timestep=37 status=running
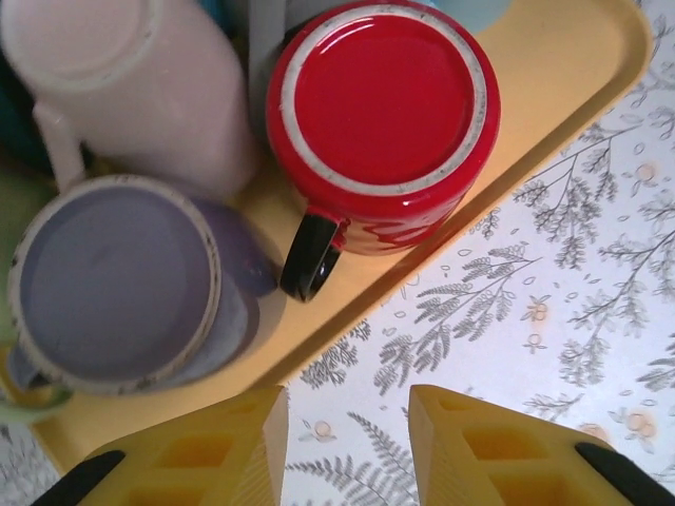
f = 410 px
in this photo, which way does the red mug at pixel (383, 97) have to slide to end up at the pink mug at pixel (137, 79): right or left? left
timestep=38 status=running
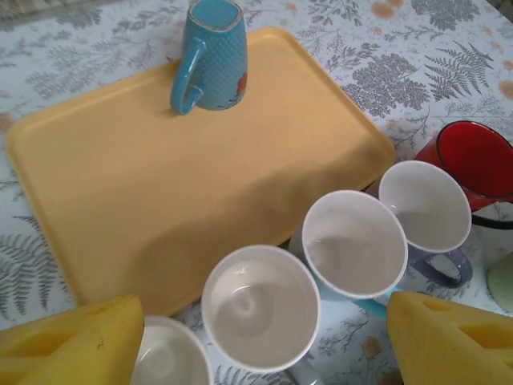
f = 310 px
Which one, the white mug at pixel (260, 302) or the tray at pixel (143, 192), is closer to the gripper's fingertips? the white mug
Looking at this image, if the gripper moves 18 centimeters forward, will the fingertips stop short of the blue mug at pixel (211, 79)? yes
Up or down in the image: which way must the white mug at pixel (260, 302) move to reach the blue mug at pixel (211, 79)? up
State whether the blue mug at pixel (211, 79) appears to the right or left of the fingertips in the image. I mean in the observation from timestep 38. left
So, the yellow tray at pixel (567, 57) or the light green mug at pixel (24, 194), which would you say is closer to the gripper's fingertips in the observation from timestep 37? the light green mug
